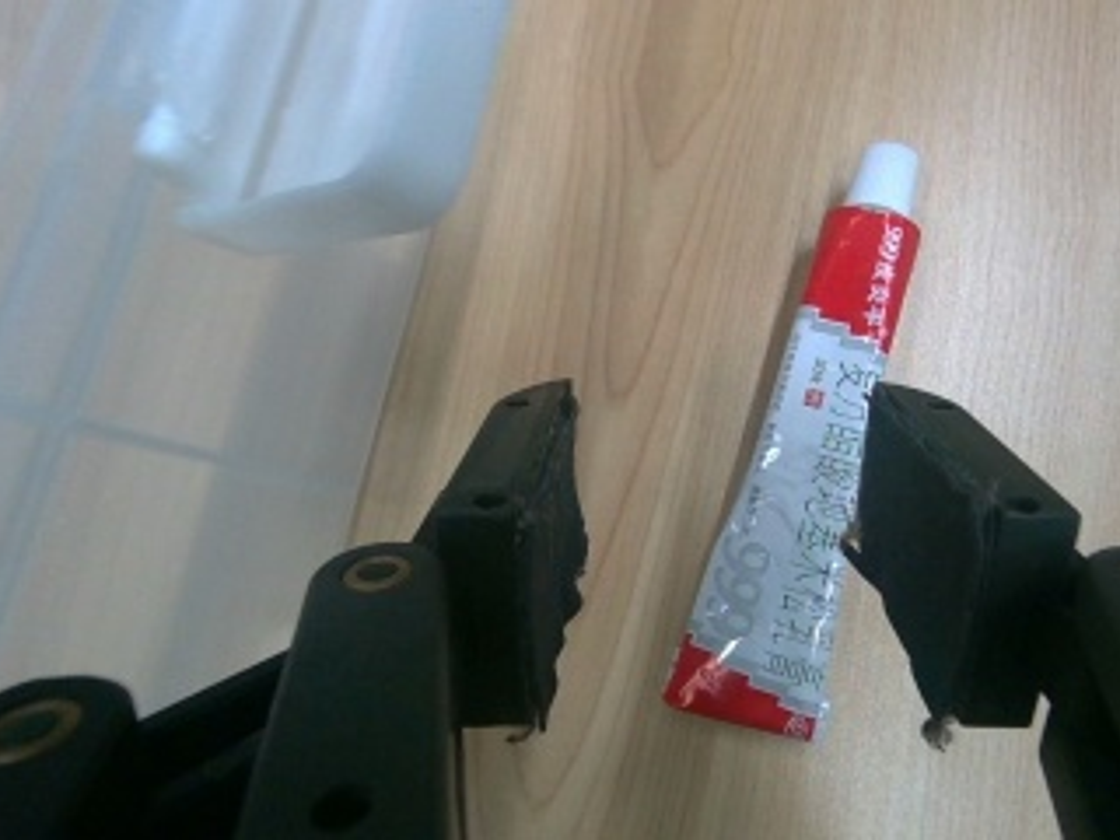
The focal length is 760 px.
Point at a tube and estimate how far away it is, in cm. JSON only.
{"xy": [796, 502], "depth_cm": 15.5}
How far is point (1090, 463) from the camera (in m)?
0.167
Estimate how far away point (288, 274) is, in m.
0.186
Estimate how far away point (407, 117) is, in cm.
7.6
